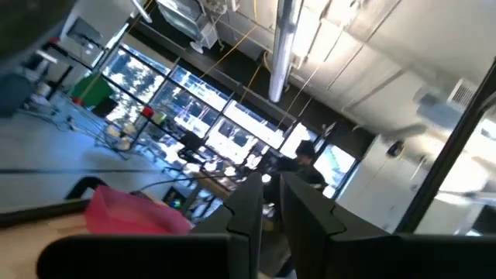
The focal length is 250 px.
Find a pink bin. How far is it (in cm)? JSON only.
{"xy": [121, 213], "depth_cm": 62.8}
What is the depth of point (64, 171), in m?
2.631
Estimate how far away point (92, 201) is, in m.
0.550
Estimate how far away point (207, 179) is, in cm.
206.9
